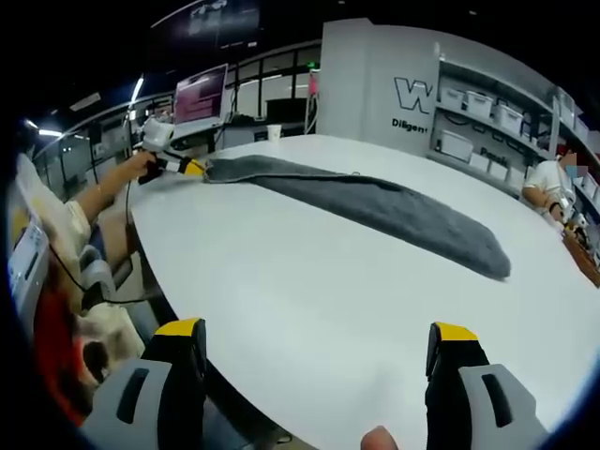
Input: Say the depth of the worktop seen at <309, 309>.
a: 280 millimetres b: 108 millimetres c: 174 millimetres
Output: c
Input: So how far is the worktop seen at <309, 309> from the spot at <304, 81>?
a: 4241 millimetres b: 2676 millimetres
Output: a
Input: How far are the spot at <278, 168> and the spot at <220, 119> from each other?
a: 99 millimetres b: 374 millimetres c: 192 millimetres
Output: b
Input: Say which is nearer to the lens: the spot at <304, 81> or the spot at <385, 296>.
a: the spot at <304, 81> b: the spot at <385, 296>
Output: b
Input: What is the depth value of the spot at <278, 168>?
a: 232 millimetres b: 492 millimetres c: 338 millimetres
Output: b
Input: How much more remote from the camera is the spot at <220, 119> than the spot at <159, 203>?
a: 257 millimetres b: 174 millimetres
Output: a
